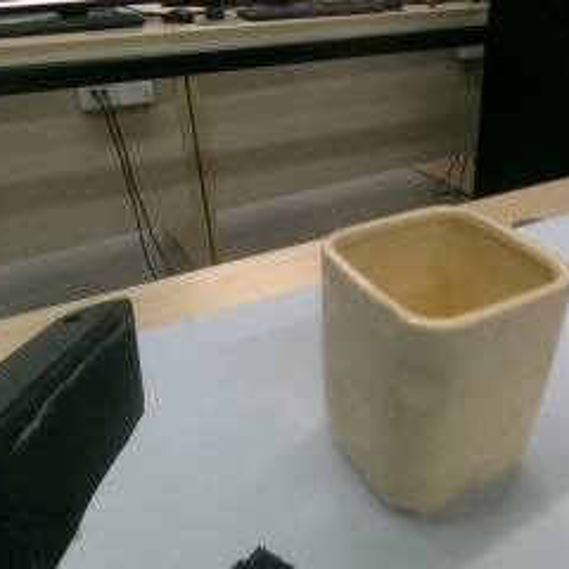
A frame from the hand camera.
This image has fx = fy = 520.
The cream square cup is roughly 0.10 m across.
